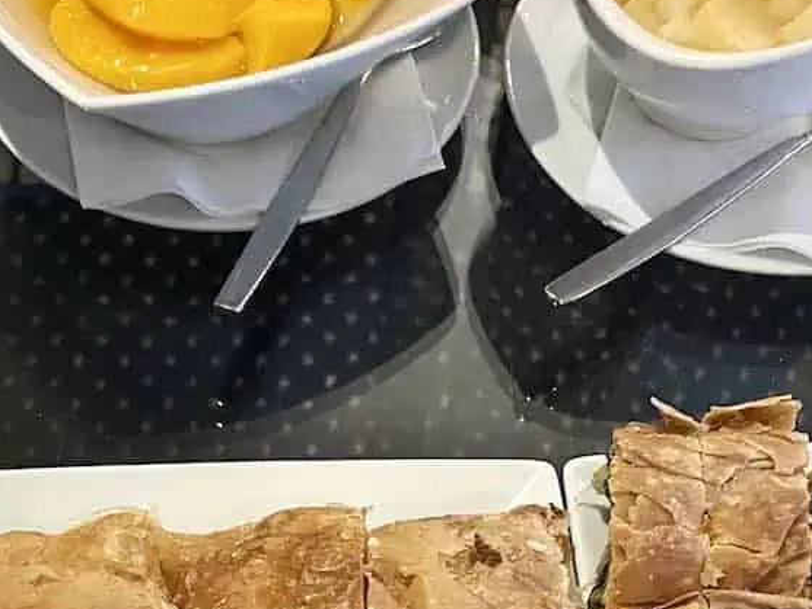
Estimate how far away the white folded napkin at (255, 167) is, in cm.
47.9
